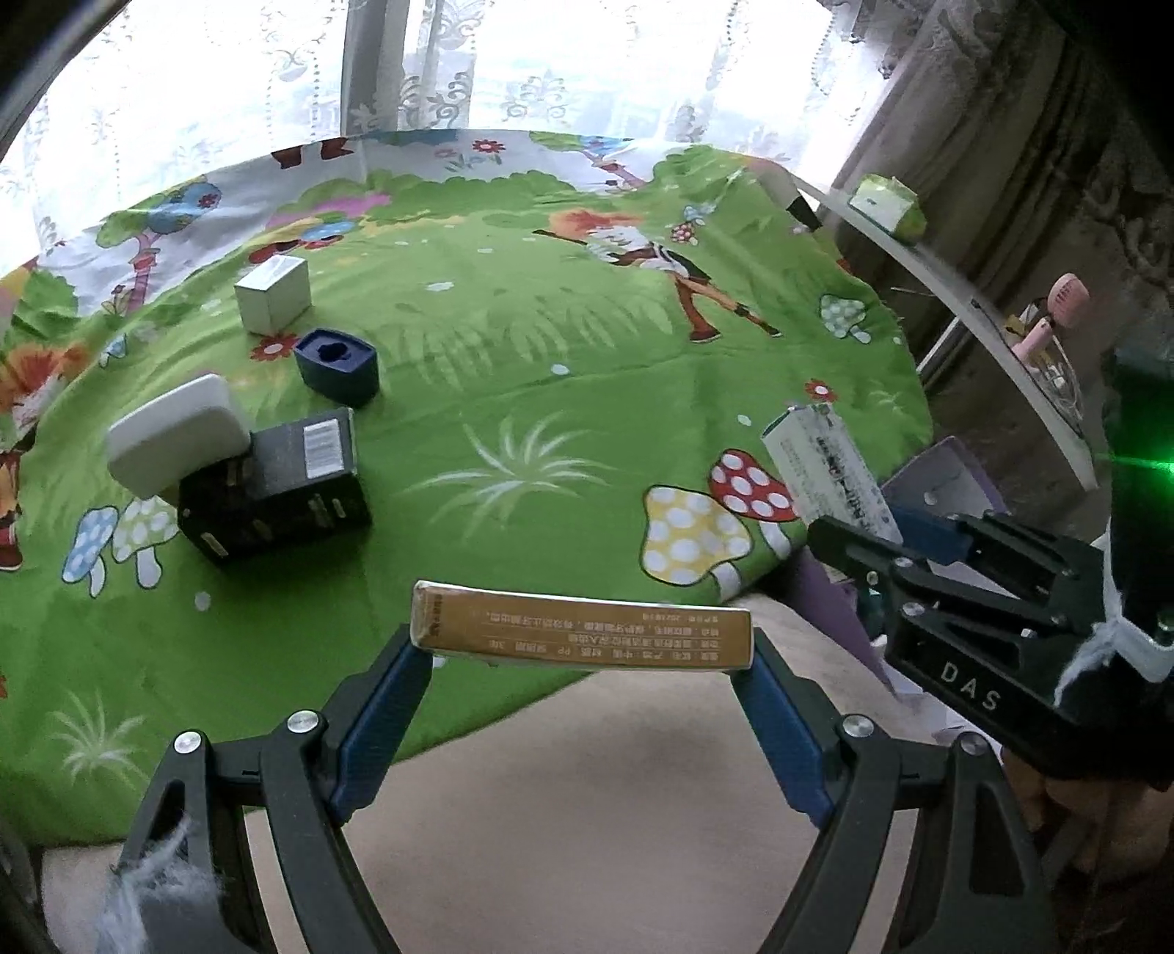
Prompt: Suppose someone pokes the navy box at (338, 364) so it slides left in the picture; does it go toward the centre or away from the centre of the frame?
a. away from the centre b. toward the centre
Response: a. away from the centre

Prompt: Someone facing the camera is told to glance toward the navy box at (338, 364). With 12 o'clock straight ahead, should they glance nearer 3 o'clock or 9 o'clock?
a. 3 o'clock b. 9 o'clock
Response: a. 3 o'clock

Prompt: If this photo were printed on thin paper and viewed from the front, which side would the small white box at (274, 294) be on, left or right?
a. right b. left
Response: b. left

